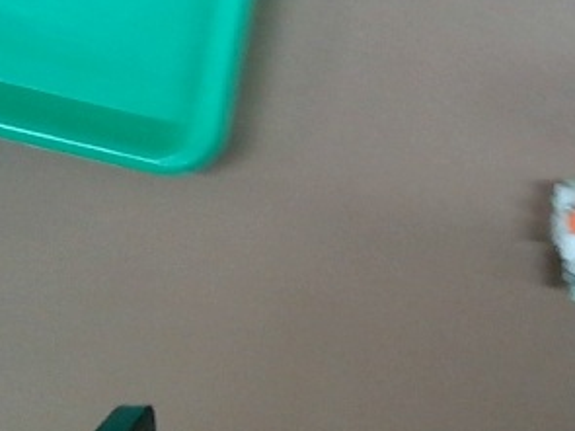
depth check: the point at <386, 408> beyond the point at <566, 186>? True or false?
True.
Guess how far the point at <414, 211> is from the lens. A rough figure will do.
Around 0.40 m.
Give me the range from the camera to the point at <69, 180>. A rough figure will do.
Around 0.41 m.
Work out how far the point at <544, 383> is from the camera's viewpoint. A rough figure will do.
Around 0.42 m.
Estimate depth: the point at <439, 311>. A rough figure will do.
Around 0.41 m.
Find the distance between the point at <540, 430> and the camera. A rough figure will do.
Around 0.43 m.
